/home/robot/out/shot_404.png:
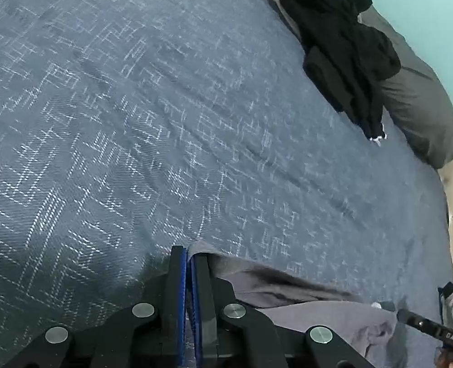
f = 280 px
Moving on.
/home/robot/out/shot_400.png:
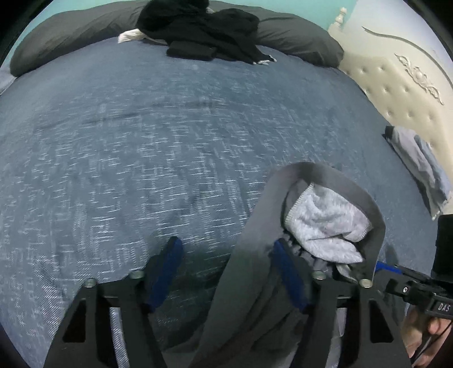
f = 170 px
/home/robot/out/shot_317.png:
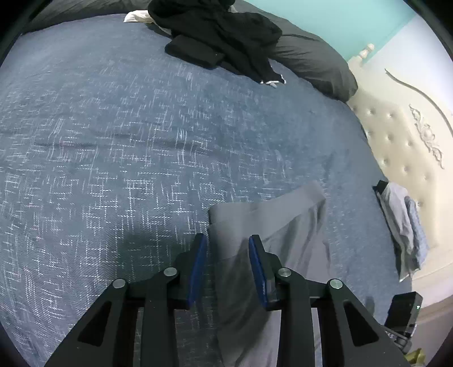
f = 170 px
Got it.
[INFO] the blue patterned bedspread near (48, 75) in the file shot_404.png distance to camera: 5.4in
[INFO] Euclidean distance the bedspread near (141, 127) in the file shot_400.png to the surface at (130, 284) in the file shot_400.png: 6.4in
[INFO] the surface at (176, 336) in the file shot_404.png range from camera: 2.8in
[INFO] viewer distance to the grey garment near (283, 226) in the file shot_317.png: 7.0in
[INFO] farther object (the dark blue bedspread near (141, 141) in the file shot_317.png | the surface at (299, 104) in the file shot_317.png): The surface at (299, 104) in the file shot_317.png
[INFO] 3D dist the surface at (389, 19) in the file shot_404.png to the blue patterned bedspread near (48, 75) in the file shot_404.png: 46.5in
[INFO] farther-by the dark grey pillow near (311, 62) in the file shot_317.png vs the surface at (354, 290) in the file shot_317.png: 12.9in
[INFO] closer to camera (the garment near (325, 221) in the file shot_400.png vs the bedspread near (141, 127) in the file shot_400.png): The garment
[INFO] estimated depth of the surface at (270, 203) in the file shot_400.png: 5.6in
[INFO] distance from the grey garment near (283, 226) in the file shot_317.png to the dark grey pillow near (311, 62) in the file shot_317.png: 31.2in
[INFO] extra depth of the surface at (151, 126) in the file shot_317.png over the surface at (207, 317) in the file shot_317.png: 1.9in
